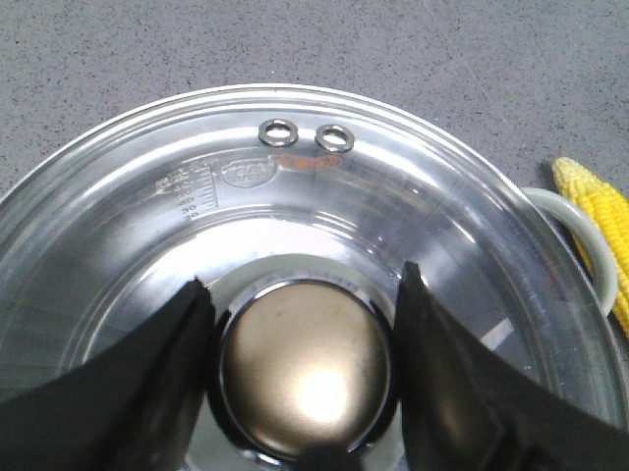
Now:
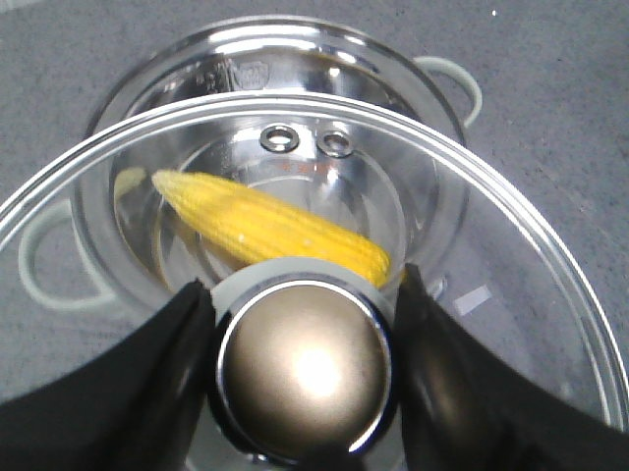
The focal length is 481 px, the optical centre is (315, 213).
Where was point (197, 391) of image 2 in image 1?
on the gripper
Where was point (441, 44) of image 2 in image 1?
[504, 79]
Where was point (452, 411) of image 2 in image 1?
on the gripper
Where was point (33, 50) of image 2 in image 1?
out of view
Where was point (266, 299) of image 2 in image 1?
moved
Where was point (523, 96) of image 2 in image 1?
[605, 173]
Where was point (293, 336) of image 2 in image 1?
moved
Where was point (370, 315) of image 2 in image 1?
moved
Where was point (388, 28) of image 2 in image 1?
[437, 45]
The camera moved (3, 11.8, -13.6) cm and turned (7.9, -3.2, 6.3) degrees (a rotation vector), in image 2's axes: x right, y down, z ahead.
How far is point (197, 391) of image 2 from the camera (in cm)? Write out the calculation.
Same point in image 1: it moves with the camera, so can't triangulate
Depth ≈ 10.4 cm
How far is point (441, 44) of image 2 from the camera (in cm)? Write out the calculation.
Same point in image 1: (504, 79)
Lens distortion: small
With the camera's turn undone = (504, 79) rotated by (-7.9, 3.2, -6.3) degrees = (517, 125)
Parallax in y = 125 - 44 = 81 px
Pixels from centre = 125 - 213 = -88 px
Depth = (focal length · move down - pixels from centre · move ahead) / parallax = (481 · 11.8 - (-88) · (-13.6)) / 81 = (5675.8 - 1196.8) / 81 = 4479 / 81 = 55.3 cm
